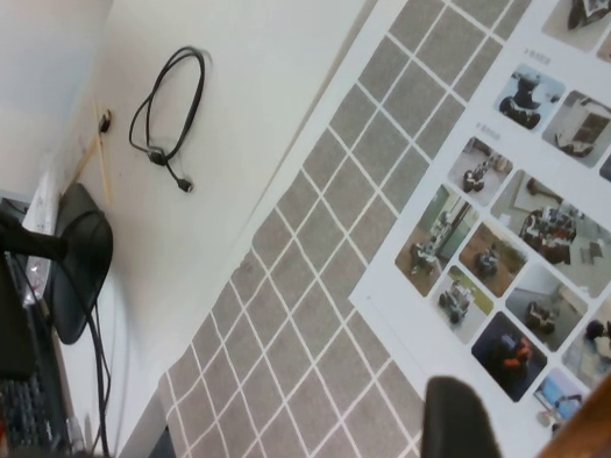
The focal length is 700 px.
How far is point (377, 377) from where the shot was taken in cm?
43.6

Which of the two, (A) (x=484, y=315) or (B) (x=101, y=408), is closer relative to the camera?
(A) (x=484, y=315)

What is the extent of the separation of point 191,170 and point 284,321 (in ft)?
0.805

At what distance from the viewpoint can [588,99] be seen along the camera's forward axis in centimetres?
36.4

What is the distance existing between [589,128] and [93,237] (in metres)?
0.644

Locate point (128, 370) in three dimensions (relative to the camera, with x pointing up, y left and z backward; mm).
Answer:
(-143, 179, -709)

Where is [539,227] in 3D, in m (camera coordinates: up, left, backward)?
(0.001, -0.120, -0.368)

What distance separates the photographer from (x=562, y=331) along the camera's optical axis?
341 mm

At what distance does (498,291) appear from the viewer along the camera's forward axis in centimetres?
37.8

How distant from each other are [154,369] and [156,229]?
0.152 metres

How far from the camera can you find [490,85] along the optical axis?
16.65 inches

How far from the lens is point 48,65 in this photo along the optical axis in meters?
1.209

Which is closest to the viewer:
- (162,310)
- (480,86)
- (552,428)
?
(552,428)

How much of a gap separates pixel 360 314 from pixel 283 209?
133 millimetres

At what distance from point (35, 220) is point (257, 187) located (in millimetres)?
572

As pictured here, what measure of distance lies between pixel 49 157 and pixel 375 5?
0.707 meters

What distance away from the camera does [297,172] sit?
1.834 feet

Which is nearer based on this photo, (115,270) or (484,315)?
(484,315)

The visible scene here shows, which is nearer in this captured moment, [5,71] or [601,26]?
[601,26]

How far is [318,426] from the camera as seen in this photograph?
1.529 ft

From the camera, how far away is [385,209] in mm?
469

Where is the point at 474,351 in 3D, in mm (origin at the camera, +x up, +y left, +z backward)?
(-65, -90, -379)

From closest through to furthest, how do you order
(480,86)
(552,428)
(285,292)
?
(552,428), (480,86), (285,292)
